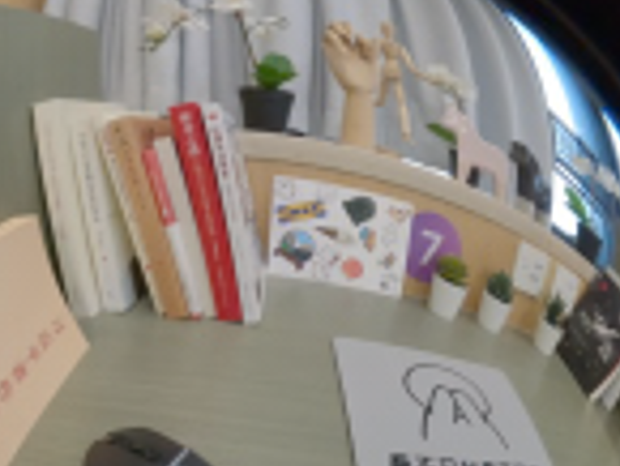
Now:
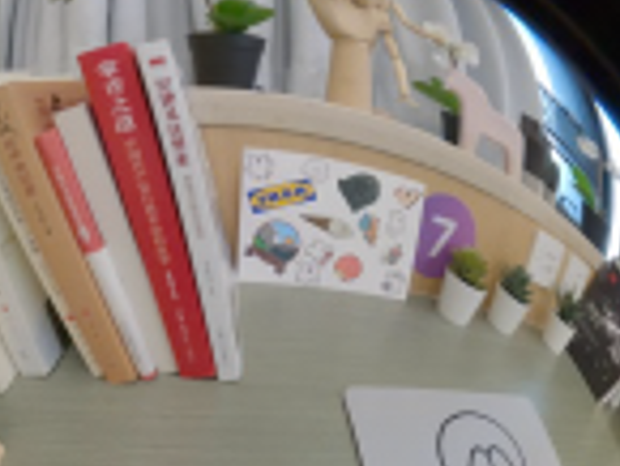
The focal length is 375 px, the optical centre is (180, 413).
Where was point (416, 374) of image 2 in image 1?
[396, 339]
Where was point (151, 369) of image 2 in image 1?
[198, 311]
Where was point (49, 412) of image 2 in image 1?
[123, 331]
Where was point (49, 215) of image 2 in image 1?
[145, 199]
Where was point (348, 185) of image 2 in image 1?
[351, 205]
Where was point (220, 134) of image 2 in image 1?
[258, 165]
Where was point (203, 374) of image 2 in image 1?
[232, 317]
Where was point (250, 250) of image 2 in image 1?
[277, 251]
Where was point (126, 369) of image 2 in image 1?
[180, 308]
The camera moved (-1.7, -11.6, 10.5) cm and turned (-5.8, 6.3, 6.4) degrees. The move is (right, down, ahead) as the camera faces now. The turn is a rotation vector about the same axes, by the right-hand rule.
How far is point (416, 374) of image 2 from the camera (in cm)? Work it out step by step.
Same point in image 1: (396, 339)
Lens distortion: too large to triangulate
Depth ≈ 28.9 cm
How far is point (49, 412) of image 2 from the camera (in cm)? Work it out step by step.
Same point in image 1: (123, 331)
Lens distortion: small
Without the rotation = (123, 331) rotated by (5.8, -6.3, -6.4) degrees = (66, 297)
Parallax in y = 297 - 412 = -115 px
Pixels from centre = 297 - 413 = -116 px
Depth = (focal length · move down - pixels from centre · move ahead) / parallax = (375 · (-11.6) - (-116) · 10.5) / (-115) = (-4350 - (-1218)) / (-115) = -3132 / (-115) = 27.2 cm
